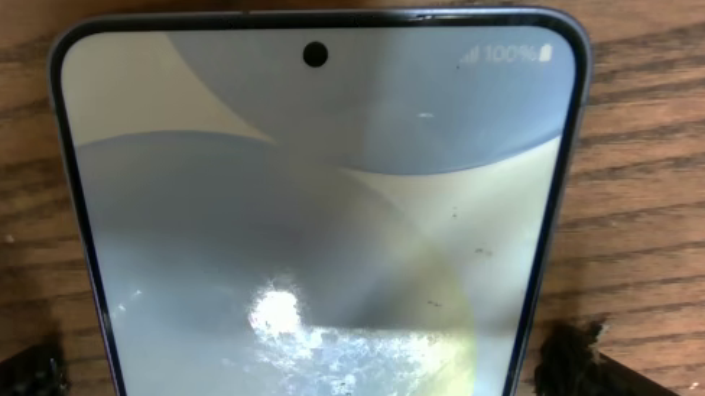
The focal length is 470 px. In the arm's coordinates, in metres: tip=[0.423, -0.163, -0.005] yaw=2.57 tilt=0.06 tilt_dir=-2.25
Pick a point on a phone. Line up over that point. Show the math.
Phone: at (319, 152)
Spot straight below the gripper: (285, 369)
Gap right in the picture ≈ 0.005 m
Gap up in the picture ≈ 0.048 m
Picture right, in the arm's axes = (cos(yaw), sin(yaw)) = (cos(2.57), sin(2.57)) = (-0.841, 0.541)
Picture up, in the arm's axes = (-sin(yaw), cos(yaw)) = (-0.541, -0.841)
Move = gap right · picture right + gap up · picture up = 0.005 · (-0.841, 0.541) + 0.048 · (-0.541, -0.841) = (-0.030, -0.038) m
Goal = tip + move = (0.423, -0.163) + (-0.030, -0.038) = (0.393, -0.201) m
Distance to move = √((-0.030)² + (-0.038)²) = 0.048 m
Already lined up (within 0.02 m)? 0.048 ≥ 0.02, so no
